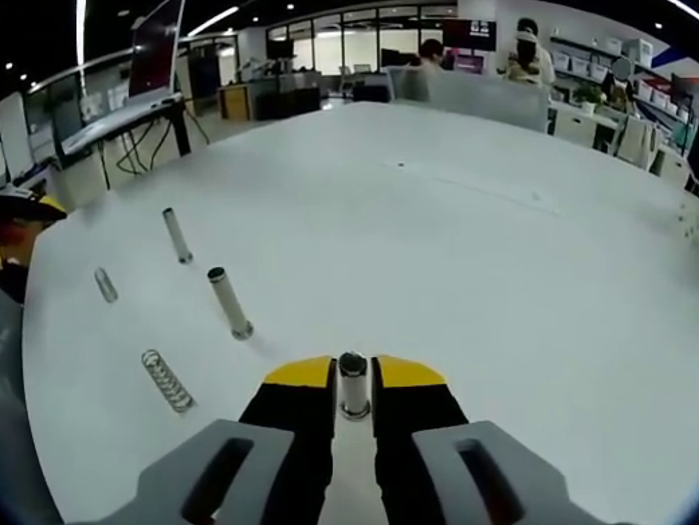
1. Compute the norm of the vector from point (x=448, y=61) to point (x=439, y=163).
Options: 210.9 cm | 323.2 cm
323.2 cm
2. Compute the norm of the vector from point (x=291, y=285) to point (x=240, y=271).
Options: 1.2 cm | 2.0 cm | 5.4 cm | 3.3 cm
5.4 cm
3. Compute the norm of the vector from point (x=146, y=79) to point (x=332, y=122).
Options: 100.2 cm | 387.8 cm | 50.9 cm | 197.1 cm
50.9 cm
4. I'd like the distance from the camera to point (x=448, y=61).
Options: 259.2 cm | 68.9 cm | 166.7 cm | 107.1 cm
259.2 cm
